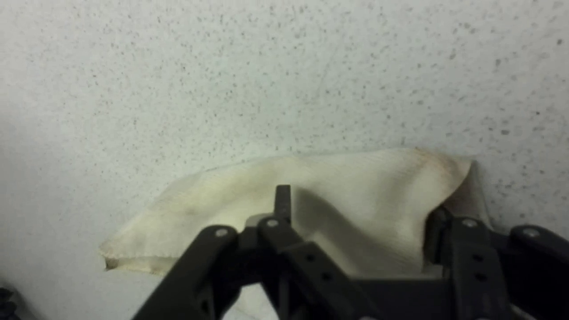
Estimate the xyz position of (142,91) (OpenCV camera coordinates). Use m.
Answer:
(-0.103, -0.050, 0.234)

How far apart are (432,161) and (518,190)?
3.8 cm

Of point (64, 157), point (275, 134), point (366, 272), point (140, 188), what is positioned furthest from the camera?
point (64, 157)

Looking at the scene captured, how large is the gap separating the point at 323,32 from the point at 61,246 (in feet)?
1.292

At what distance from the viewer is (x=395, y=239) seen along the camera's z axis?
154mm

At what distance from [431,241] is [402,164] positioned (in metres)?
0.036

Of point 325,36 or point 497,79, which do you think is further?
point 325,36

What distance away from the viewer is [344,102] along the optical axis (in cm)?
16.8

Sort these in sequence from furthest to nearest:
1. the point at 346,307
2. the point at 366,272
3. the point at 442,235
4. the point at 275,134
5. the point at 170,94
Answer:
the point at 170,94 > the point at 275,134 > the point at 366,272 > the point at 442,235 > the point at 346,307

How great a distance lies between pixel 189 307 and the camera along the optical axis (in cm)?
8.3

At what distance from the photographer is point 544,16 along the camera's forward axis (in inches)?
4.80

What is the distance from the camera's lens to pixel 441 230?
0.130m

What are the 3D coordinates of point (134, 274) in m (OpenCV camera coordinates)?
(-0.150, 0.113, 0.324)

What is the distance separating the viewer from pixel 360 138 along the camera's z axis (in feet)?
0.558

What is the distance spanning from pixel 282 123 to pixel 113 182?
0.184 metres

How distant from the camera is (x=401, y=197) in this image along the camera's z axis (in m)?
0.153

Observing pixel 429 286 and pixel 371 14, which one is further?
pixel 371 14

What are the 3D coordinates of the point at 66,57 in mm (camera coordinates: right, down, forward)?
(-175, -83, 261)

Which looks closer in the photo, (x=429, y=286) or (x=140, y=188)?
(x=429, y=286)

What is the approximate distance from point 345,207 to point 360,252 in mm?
23

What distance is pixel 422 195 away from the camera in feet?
0.481

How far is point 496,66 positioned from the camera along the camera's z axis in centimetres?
13.4

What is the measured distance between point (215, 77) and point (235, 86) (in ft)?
0.050
